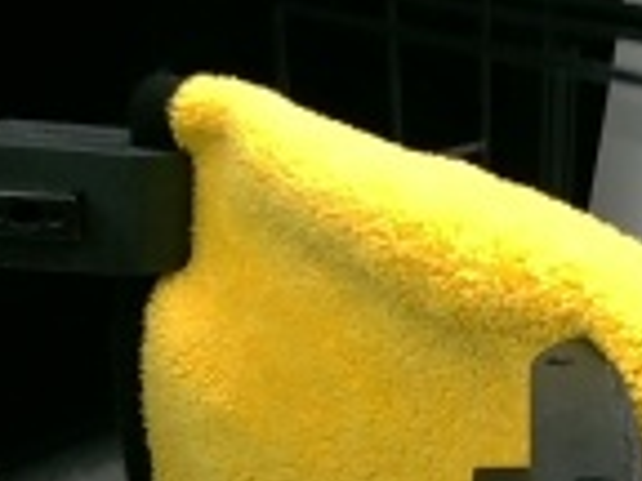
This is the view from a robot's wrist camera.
1. The cloth at <381, 420> — depth, in inches? Write "N/A" for anything that's not in the picture.
6.3 inches
2. Give me the range from the camera to the point at <341, 11>. Give it in inches.
59.4 inches
3. Tell me the distance from the camera to the point at <153, 273>. Give it in inches.
8.1 inches
